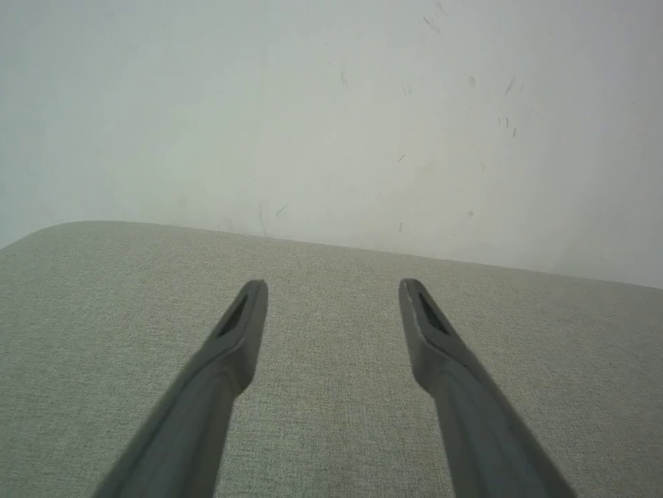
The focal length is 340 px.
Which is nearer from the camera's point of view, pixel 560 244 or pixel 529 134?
pixel 529 134

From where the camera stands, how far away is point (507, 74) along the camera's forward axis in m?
0.522

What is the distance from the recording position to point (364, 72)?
1.731 feet

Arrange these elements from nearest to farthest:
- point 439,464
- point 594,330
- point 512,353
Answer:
1. point 439,464
2. point 512,353
3. point 594,330

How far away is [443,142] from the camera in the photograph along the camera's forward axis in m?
0.575

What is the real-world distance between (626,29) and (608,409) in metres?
0.572

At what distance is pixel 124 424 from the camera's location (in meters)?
0.224

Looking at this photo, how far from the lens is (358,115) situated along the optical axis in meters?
0.558

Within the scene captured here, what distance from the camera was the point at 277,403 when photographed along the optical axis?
246mm

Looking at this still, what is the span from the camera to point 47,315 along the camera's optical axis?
30.4cm

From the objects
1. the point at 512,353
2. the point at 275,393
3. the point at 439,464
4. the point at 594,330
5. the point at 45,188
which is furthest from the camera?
the point at 45,188

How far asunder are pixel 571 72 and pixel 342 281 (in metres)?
0.507

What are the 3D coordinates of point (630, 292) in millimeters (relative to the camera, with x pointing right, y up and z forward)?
(477, -70, 516)

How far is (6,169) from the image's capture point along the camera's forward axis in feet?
2.013

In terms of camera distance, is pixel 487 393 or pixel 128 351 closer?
pixel 487 393

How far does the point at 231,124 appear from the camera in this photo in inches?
22.46

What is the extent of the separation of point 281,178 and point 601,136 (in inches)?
22.39

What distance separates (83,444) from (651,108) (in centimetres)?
85.3

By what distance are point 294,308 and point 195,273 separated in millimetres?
125

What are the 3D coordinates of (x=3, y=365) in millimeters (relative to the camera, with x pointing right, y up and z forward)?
(-242, -86, 253)

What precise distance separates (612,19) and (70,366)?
0.797 metres

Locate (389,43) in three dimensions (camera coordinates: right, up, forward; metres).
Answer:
(0.088, 0.313, 0.508)

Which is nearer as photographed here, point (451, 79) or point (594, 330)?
point (594, 330)
